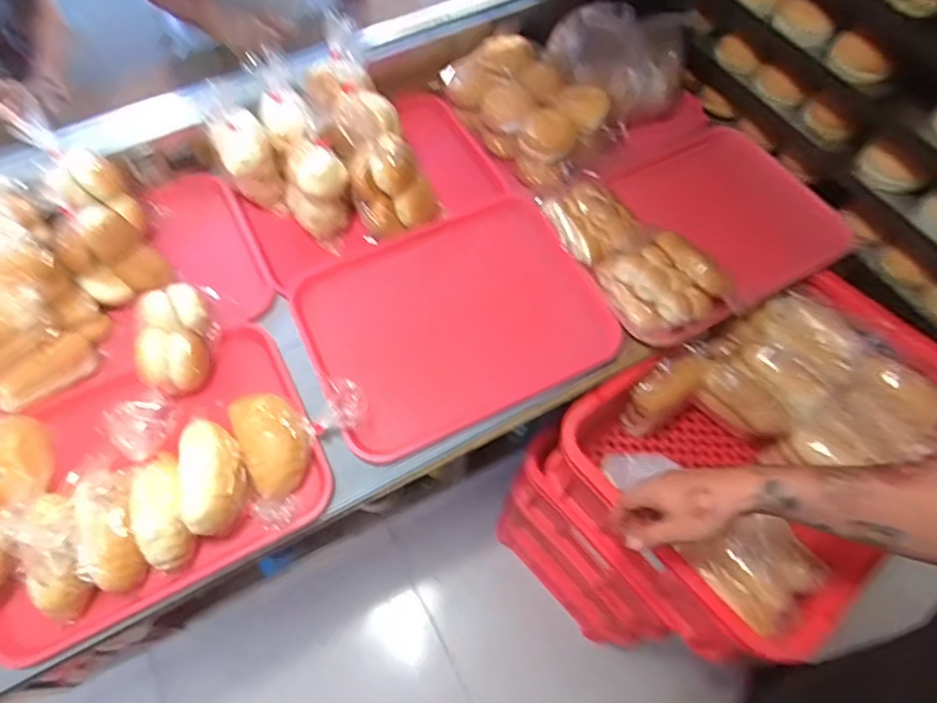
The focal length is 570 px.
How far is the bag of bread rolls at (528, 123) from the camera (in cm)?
95.8
